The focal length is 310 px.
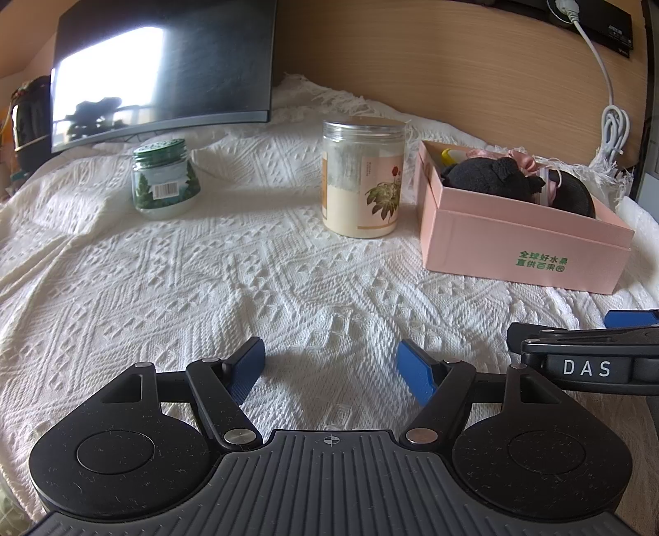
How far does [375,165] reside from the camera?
237mm

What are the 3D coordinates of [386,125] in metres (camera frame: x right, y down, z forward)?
(0.043, -0.118, 0.227)

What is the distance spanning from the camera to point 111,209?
287mm

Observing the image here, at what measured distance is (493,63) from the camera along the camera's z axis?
1.082ft

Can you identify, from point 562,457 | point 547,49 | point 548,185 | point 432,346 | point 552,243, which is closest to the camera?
point 562,457

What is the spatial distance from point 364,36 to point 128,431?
0.52 meters

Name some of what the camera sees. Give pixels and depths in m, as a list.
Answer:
- dark monitor [165,65]: 0.357 m
- small green-lidded jar [165,181]: 0.280 m
- black plush toy [487,175]: 0.194 m
- pink cardboard box [522,247]: 0.200 m
- flower label [363,177]: 0.241 m

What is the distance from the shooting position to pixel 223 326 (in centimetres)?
17.5

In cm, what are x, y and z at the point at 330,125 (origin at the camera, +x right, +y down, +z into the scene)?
(-0.2, -11.8, 23.0)

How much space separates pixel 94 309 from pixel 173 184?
160 millimetres

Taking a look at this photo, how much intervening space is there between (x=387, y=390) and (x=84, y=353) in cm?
18.8

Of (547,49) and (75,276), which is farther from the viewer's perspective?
(547,49)

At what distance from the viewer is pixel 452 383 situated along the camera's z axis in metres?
0.08

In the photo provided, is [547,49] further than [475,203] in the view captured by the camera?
Yes

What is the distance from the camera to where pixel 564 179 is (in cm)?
26.8

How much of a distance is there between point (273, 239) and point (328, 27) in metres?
0.38

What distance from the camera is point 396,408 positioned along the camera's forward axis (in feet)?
0.44

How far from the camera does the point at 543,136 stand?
1.161 ft
